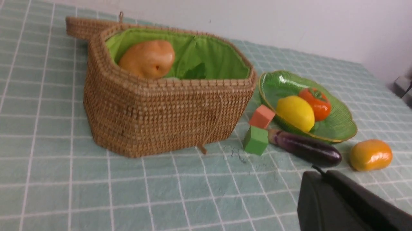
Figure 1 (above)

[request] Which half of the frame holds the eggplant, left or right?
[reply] right
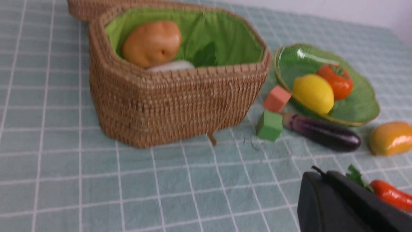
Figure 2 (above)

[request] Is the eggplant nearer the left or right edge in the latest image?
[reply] right
